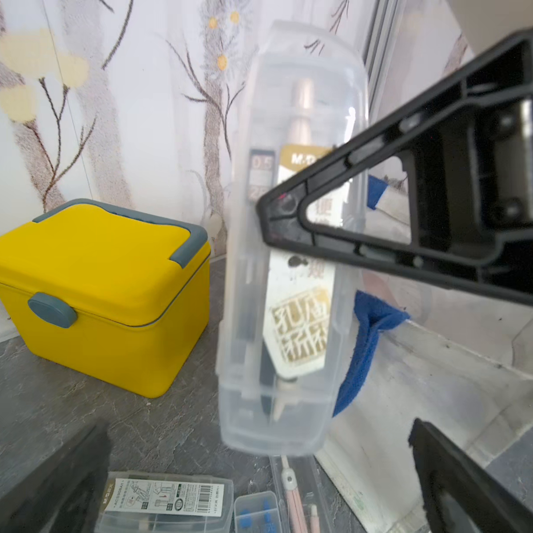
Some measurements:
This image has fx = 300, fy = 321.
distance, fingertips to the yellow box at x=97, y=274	0.25 m
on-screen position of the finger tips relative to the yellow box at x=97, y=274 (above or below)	below
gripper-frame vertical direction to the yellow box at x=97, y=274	down
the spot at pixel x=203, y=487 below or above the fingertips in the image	below
